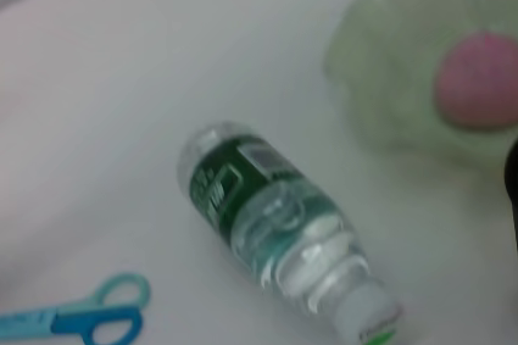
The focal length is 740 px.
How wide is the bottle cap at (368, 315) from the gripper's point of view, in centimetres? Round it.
3 cm

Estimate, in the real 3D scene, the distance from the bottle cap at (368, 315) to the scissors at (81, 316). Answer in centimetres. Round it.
19 cm

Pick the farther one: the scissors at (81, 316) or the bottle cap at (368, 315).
the scissors

